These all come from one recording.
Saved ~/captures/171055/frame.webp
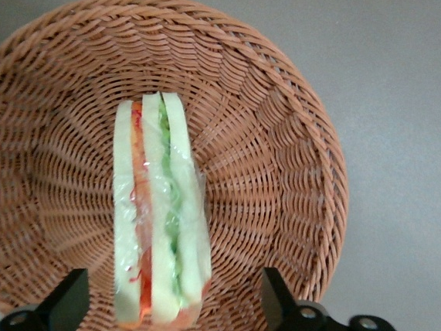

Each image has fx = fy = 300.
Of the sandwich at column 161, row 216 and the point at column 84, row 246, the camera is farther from the point at column 84, row 246.
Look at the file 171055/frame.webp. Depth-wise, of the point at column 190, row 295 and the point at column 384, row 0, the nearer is the point at column 190, row 295.
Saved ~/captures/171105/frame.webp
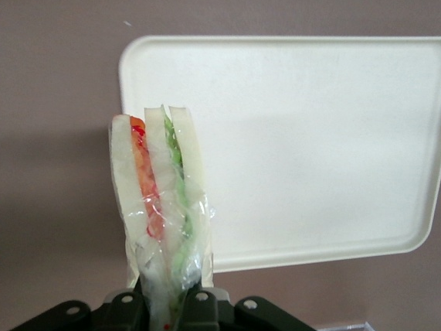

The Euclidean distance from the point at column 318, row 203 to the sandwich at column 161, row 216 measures twenty-eight centimetres.
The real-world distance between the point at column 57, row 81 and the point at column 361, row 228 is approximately thirty-nine centimetres.
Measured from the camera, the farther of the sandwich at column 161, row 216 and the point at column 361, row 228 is the point at column 361, row 228.
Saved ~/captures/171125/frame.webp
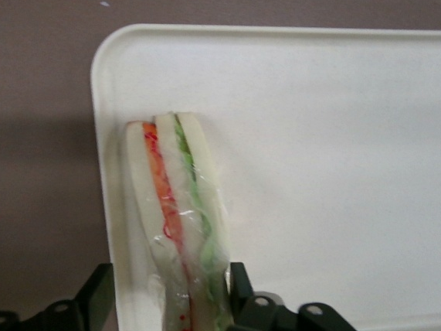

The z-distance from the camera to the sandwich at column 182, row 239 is fifteen centimetres.
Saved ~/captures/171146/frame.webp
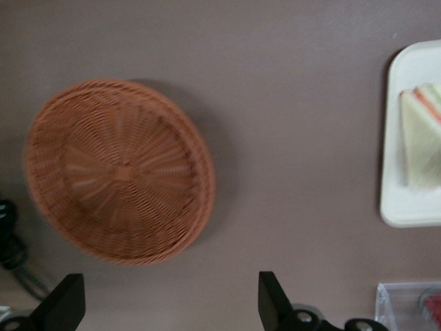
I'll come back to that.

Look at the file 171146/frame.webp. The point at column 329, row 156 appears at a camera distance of forty-six centimetres.
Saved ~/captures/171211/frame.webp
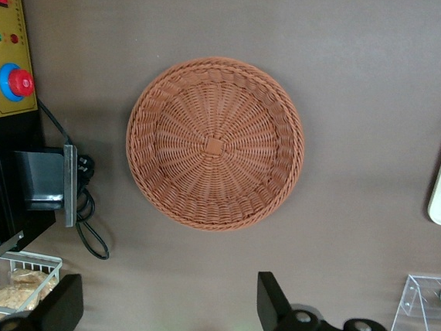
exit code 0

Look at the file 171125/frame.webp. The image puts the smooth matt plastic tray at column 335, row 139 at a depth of twenty-three centimetres.
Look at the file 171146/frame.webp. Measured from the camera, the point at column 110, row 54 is forty-four centimetres away.
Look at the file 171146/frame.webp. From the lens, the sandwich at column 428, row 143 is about forty-four centimetres away.
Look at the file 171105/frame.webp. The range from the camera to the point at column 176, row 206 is thirteen centimetres.
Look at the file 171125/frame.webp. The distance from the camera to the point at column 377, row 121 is twenty-three centimetres.
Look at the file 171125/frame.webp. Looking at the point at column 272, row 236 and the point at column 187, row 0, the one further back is the point at column 272, row 236.
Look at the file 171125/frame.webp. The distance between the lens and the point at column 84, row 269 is twenty-three centimetres.
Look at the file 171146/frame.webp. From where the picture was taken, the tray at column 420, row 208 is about forty-seven centimetres away.
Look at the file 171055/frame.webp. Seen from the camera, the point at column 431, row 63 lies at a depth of twenty-four centimetres.
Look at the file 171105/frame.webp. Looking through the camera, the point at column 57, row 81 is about twenty-nine centimetres away.
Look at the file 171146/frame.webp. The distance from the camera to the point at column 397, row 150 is forty-four centimetres.
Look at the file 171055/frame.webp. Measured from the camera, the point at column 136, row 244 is sixteen centimetres away.
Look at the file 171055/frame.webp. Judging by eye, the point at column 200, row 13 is nineteen centimetres from the camera.
